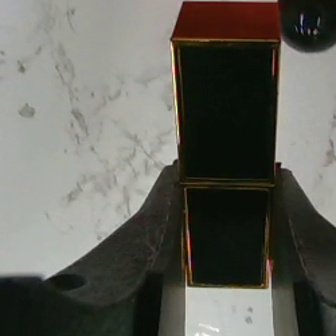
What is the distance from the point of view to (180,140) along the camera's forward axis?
0.403ft

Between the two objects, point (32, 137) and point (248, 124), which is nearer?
point (248, 124)

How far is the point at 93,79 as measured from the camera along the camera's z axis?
0.28 metres

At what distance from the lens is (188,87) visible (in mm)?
114

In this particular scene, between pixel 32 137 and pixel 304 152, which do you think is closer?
pixel 304 152

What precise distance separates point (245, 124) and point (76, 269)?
0.05 metres

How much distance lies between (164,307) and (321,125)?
17.0 centimetres

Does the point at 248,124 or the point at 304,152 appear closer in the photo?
the point at 248,124

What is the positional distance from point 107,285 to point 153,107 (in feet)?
0.67

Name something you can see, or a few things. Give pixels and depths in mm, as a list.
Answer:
- round black knob (312,16): 192 mm
- lipstick (226,107): 116 mm

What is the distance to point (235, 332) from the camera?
0.29 metres

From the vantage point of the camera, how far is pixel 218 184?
128 mm

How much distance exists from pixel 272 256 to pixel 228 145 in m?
0.04

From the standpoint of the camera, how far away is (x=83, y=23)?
0.28m

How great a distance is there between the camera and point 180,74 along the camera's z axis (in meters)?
0.11

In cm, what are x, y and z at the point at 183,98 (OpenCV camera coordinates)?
(0.4, -1.5, 11.6)

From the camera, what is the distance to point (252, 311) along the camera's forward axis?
0.28 m

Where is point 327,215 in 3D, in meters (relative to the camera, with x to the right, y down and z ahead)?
(0.076, 0.023, 0.248)
